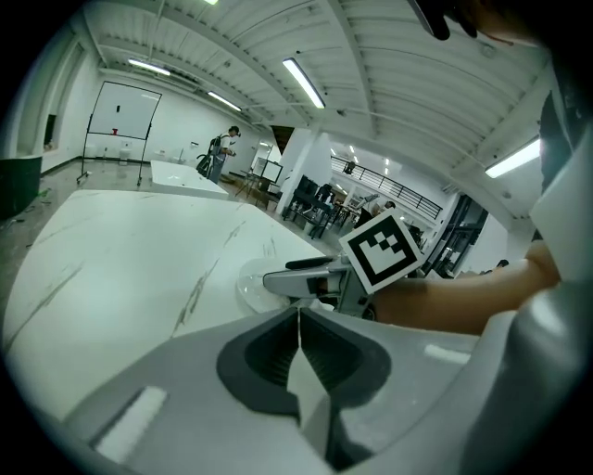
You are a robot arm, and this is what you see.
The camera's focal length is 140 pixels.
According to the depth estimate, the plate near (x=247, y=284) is 23 cm from the camera.
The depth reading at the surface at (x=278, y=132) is 438 cm.
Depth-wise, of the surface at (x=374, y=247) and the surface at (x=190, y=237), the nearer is the surface at (x=374, y=247).
